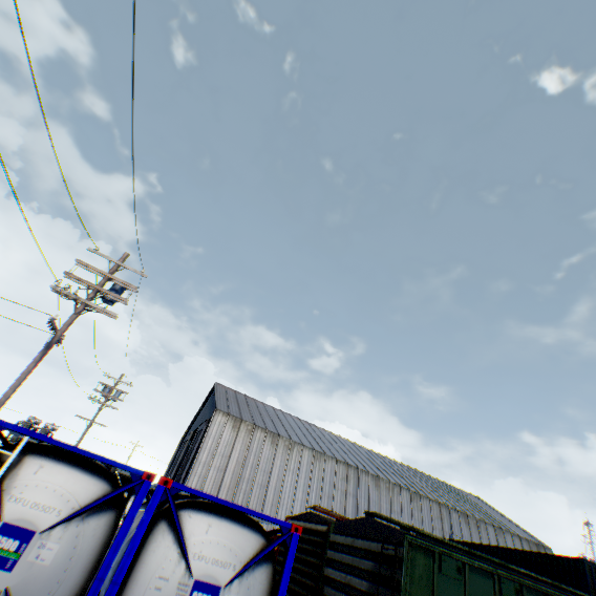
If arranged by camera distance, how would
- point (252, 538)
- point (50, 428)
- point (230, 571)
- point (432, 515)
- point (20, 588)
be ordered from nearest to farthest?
point (20, 588), point (230, 571), point (252, 538), point (432, 515), point (50, 428)

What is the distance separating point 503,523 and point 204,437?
42213 millimetres

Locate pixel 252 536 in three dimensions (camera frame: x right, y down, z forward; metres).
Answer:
(-0.86, 4.63, 6.64)

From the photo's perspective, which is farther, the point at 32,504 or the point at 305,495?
the point at 305,495

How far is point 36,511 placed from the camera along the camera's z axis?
5.50 meters

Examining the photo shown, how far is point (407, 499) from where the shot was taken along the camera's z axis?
38340 millimetres

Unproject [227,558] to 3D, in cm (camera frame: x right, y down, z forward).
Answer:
(-125, 471, 622)

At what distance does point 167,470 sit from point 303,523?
47.8 m

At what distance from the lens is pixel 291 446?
35.8 metres

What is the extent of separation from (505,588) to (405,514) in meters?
35.0

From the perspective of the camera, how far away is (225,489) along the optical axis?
30535 mm

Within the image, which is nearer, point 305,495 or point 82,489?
point 82,489

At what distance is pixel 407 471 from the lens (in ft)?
160

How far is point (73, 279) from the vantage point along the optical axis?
12.8m

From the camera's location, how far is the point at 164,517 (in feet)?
20.6

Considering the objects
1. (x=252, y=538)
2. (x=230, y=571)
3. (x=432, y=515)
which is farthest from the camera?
(x=432, y=515)

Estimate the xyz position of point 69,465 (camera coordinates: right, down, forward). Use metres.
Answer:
(-3.92, 2.91, 6.04)

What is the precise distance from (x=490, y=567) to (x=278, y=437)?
30.0 m

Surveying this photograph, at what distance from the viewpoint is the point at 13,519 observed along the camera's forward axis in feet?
17.6

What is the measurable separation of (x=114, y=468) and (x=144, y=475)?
2.71 feet

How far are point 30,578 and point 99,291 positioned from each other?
30.9 ft

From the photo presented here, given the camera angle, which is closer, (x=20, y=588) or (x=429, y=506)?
(x=20, y=588)

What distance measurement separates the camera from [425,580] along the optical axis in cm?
701
